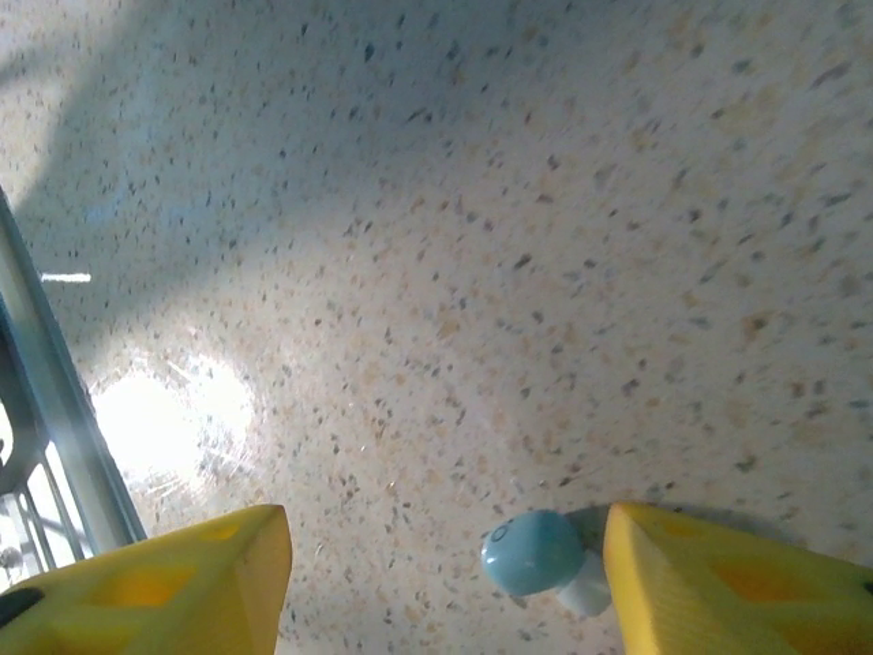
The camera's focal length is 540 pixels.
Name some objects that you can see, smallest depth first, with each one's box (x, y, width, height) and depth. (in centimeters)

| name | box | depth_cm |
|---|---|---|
| teal and white bottle | [482, 510, 129, 105] | 10.9 |
| metal wire rack | [0, 190, 145, 400] | 25.0 |

